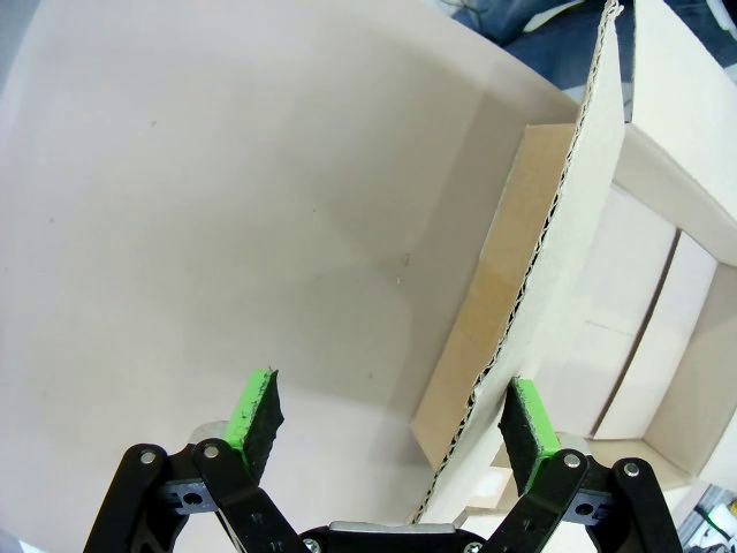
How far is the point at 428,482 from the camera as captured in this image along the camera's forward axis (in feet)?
1.147

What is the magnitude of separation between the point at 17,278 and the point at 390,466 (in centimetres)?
33.1

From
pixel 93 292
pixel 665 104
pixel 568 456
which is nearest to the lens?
pixel 568 456

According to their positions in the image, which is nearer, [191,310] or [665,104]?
[665,104]

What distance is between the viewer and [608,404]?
1.249 feet

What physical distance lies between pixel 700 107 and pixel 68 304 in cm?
45.3

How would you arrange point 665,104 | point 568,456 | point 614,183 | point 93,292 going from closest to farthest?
1. point 568,456
2. point 665,104
3. point 93,292
4. point 614,183

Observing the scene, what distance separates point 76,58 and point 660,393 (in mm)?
645

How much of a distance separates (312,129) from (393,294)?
0.124m

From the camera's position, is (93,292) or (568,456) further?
(93,292)

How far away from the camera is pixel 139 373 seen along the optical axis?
0.260 metres

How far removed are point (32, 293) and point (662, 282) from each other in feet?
1.820

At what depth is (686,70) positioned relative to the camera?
19.3 cm

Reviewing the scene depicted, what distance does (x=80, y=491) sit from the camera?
26.9cm

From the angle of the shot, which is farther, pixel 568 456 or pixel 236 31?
pixel 236 31

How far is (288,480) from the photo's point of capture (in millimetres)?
313

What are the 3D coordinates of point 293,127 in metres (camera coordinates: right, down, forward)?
(-0.047, -0.097, 0.245)

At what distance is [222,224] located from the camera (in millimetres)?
251

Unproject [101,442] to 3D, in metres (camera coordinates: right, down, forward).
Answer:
(-0.210, 0.126, 0.265)

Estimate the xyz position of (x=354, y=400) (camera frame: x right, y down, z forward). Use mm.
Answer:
(-11, 89, 307)

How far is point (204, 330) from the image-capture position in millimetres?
265

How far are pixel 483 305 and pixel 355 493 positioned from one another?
19.8 centimetres

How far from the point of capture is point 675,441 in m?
0.374
